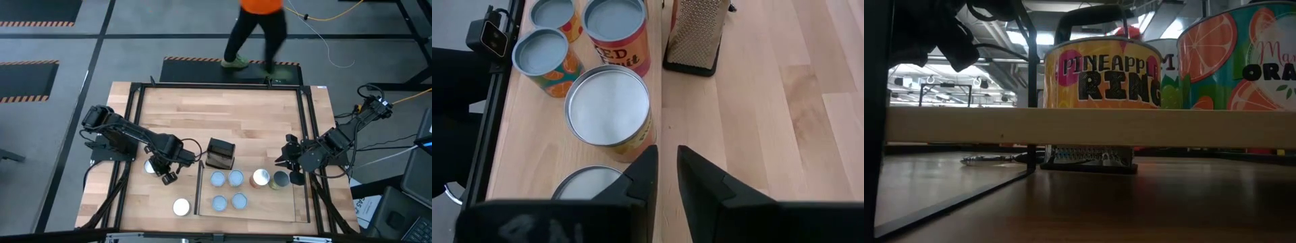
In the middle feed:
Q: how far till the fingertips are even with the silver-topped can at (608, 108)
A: 68 millimeters
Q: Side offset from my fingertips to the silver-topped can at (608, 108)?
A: 41 millimeters left
